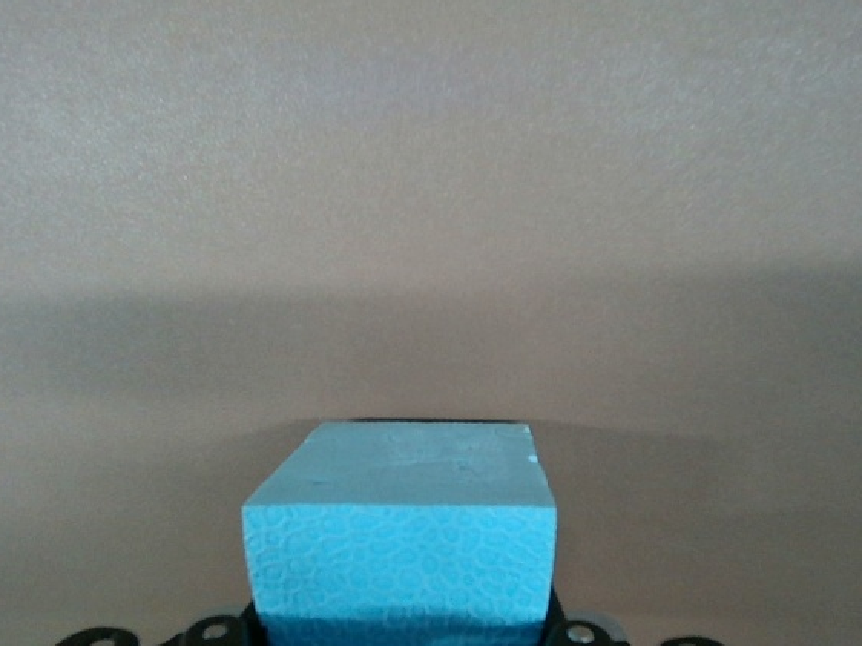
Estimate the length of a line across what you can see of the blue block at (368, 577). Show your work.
Actual size: about 5.9 cm
Endpoints: (250, 577), (551, 577)
Apparent size = 551 - 250 = 301 px
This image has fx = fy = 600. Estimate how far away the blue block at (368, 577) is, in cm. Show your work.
Depth = focal length * actual size / apparent size = 600 * 5.9 / 301 = 11.8 cm
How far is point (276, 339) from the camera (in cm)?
17.3
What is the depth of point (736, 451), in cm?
17.2
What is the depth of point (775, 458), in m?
0.172
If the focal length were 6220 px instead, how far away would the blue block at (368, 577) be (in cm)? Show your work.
Depth = focal length * actual size / apparent size = 6220 * 5.9 / 301 = 121.9 cm
